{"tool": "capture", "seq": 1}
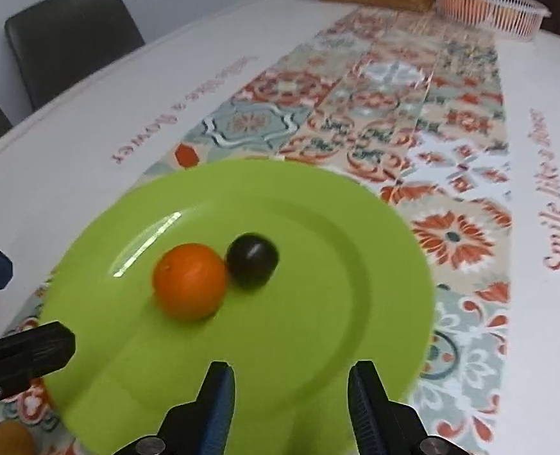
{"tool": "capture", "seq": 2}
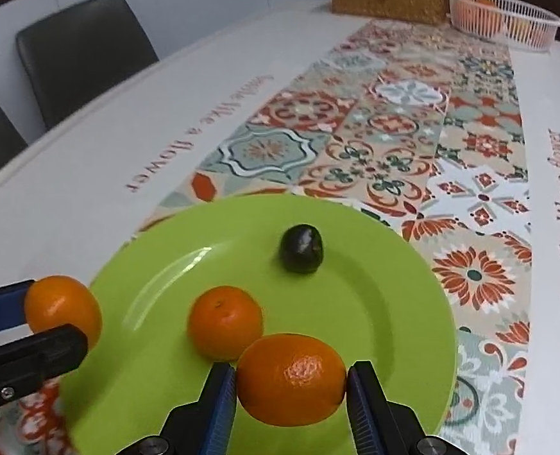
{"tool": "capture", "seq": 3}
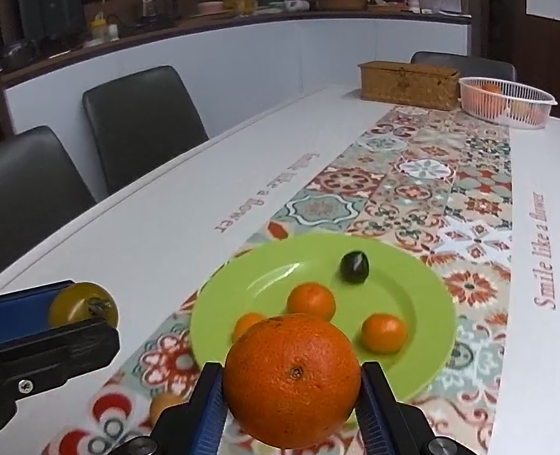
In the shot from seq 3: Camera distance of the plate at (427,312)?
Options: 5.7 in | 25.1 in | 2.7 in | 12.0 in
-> 12.0 in
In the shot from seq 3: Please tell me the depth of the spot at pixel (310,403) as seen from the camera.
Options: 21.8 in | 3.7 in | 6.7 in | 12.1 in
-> 3.7 in
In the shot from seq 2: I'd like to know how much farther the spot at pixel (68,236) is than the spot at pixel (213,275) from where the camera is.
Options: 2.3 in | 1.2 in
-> 2.3 in
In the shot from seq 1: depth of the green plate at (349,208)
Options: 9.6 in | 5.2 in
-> 9.6 in
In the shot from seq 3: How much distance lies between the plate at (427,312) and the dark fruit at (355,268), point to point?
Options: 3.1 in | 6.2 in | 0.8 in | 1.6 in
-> 3.1 in
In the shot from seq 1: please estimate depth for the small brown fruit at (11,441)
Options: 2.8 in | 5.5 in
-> 5.5 in
